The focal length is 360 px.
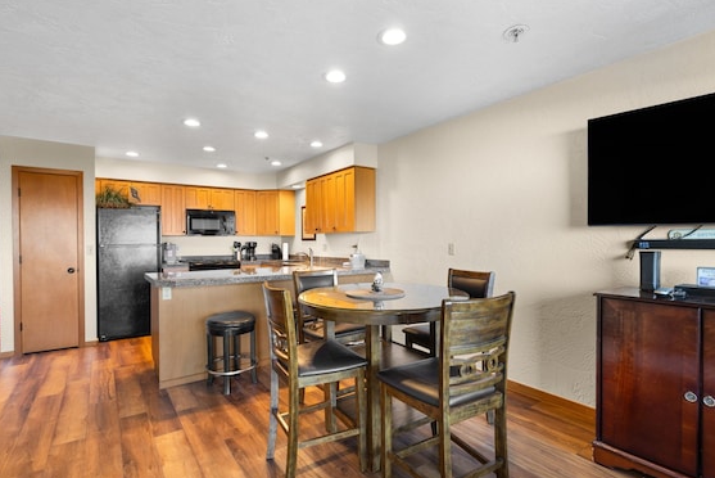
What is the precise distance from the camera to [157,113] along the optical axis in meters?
3.32

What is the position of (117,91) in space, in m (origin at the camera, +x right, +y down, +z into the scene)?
(-1.88, -1.15, 2.80)

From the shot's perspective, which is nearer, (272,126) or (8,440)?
(8,440)

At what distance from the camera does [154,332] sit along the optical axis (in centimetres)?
326

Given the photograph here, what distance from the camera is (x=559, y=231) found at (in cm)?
279

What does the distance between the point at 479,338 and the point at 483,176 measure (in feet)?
7.12

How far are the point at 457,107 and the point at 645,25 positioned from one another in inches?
55.4

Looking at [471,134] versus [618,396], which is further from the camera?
[471,134]

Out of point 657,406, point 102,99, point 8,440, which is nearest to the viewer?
point 657,406

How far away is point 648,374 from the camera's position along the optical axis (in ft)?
6.18

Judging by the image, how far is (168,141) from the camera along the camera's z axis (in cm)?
428

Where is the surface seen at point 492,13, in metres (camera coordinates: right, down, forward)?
(0.70, -1.17, 1.93)

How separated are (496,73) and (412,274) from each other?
85.6 inches

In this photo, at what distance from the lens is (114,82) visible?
2.64 m

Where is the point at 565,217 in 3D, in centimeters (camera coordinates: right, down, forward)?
(154, -16, 275)

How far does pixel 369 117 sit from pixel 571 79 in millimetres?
1673

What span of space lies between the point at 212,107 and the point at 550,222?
2.98m

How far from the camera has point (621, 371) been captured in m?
1.97

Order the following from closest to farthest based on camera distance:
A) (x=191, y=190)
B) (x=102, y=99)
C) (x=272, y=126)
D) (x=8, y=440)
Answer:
(x=8, y=440), (x=102, y=99), (x=272, y=126), (x=191, y=190)

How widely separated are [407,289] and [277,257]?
4791 millimetres

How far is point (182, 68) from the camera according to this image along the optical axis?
2.45 m

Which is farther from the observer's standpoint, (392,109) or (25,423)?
(392,109)

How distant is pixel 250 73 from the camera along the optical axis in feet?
8.41
